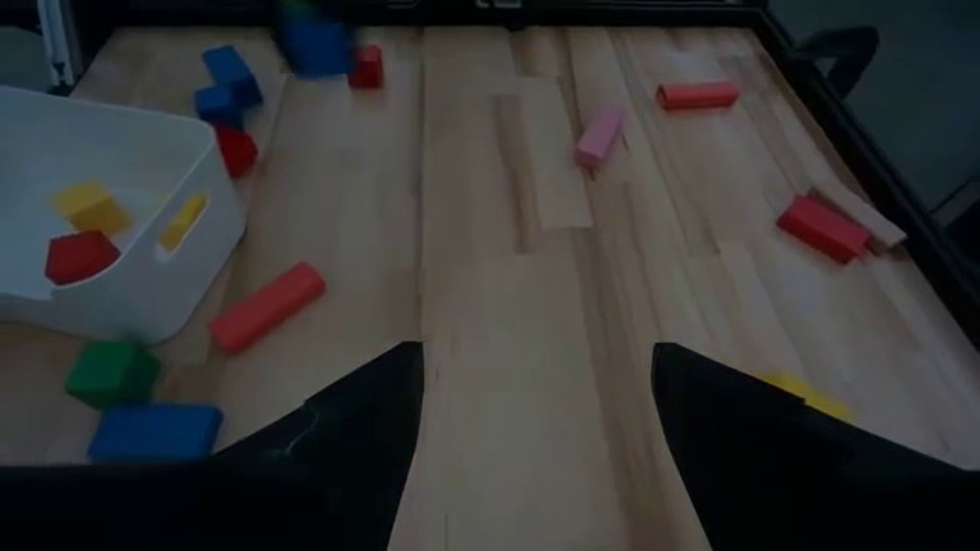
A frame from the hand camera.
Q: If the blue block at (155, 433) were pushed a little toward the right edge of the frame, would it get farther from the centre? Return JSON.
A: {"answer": "no"}
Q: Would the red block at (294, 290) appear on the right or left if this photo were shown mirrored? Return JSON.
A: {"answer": "right"}
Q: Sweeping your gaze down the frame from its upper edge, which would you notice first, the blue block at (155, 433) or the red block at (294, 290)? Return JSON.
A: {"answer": "the red block"}
